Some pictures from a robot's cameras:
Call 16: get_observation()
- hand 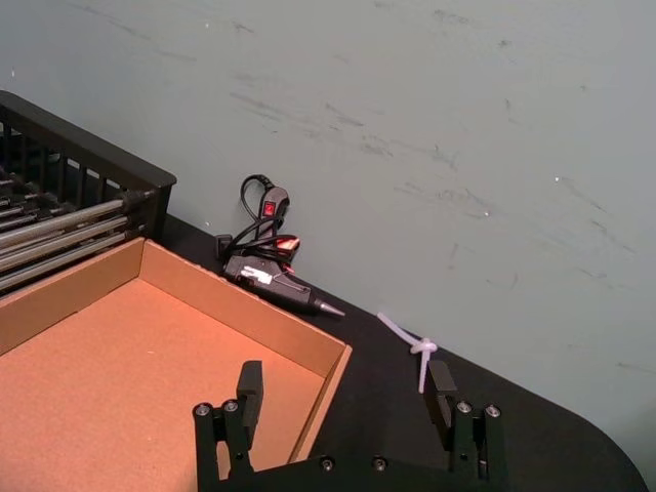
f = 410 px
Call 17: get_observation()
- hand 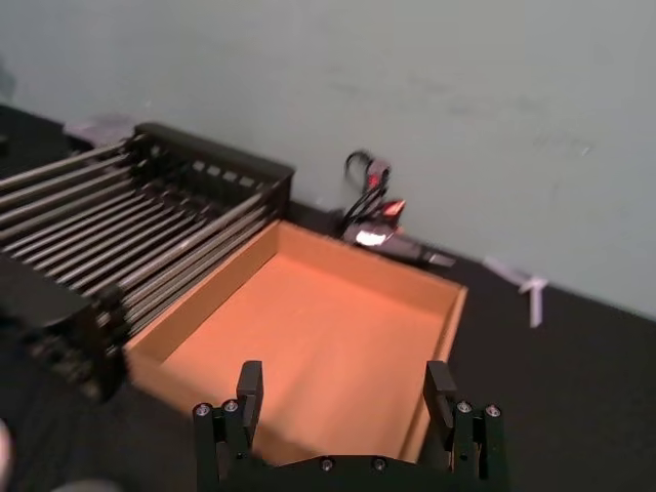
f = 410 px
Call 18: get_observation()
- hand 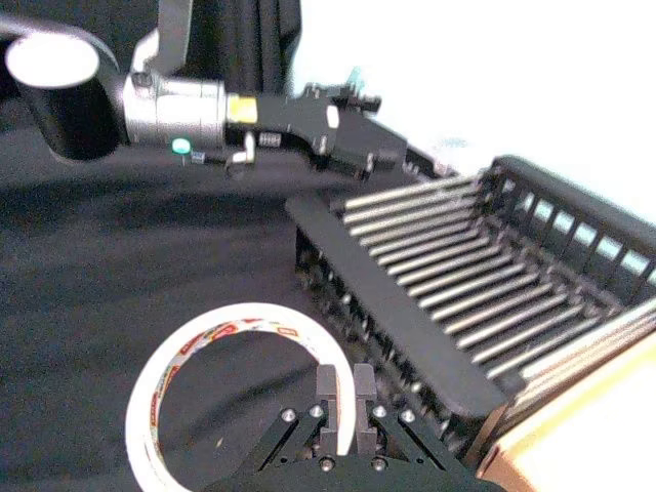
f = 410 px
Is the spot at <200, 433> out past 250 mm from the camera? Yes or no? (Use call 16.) No
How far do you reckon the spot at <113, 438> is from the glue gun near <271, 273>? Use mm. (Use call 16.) 190
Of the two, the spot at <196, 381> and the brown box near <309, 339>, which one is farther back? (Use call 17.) brown box near <309, 339>
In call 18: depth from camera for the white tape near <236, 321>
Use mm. 183
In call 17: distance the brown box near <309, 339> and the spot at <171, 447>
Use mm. 132
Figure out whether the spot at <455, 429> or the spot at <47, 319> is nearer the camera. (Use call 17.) spot at <455, 429>
